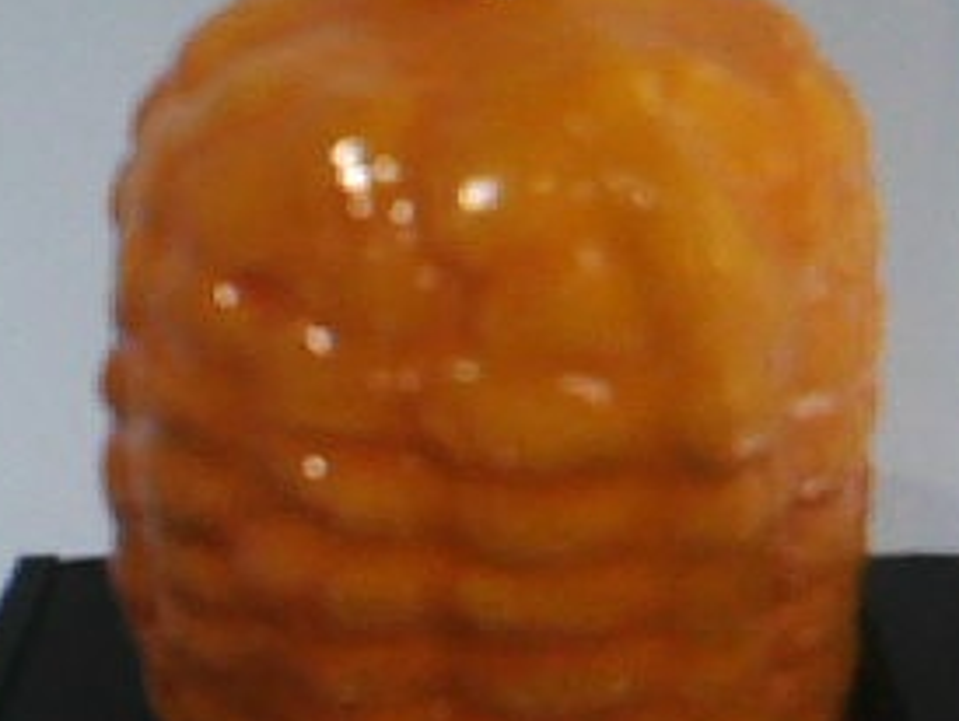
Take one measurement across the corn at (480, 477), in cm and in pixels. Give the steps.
True size ≈ 4.1 cm
Opposite edges: (110, 477), (866, 477)
Size in the image = 866 - 110 = 756 px
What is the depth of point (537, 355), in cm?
8.2
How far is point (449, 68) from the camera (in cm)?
8.5
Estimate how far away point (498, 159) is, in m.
0.082
